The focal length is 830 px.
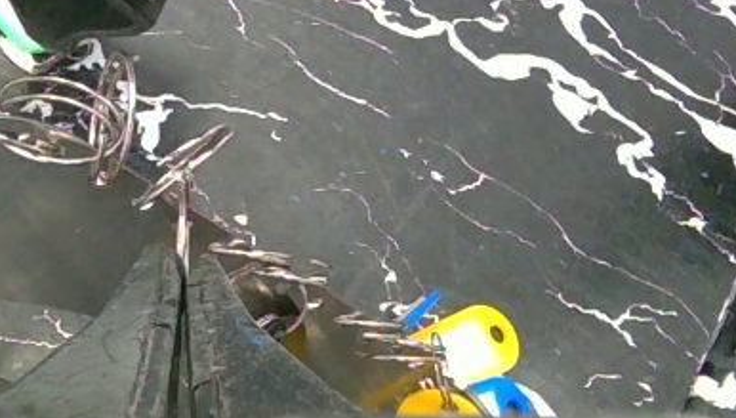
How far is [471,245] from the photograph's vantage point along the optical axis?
11.39 inches

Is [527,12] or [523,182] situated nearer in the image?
[523,182]

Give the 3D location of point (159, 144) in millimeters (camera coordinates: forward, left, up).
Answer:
(268, 70, 22)

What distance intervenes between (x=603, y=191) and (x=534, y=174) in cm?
2.6

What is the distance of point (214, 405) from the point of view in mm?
79

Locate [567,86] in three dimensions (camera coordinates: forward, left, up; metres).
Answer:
(0.338, -0.074, 0.048)

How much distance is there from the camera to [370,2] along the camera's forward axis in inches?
12.92

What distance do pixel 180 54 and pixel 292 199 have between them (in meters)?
0.068

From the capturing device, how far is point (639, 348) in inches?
11.48

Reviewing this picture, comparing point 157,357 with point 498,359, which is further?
point 498,359

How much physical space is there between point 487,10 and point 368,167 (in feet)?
0.317

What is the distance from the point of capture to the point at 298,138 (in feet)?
0.942

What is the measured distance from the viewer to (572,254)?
0.987 ft

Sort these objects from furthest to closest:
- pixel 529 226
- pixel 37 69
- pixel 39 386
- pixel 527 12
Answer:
pixel 527 12 > pixel 529 226 > pixel 37 69 > pixel 39 386

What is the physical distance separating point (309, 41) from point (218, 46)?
0.036 m

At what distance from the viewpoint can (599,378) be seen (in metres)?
0.282

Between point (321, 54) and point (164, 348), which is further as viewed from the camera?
point (321, 54)

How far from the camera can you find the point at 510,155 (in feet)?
1.026

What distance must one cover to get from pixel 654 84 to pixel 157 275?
27.7cm

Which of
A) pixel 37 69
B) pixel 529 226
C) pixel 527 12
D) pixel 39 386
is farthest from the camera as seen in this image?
pixel 527 12

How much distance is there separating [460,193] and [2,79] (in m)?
0.162

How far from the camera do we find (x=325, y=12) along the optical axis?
1.043 ft

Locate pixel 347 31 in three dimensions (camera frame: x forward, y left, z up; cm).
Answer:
(31.7, 0.8, 6.8)
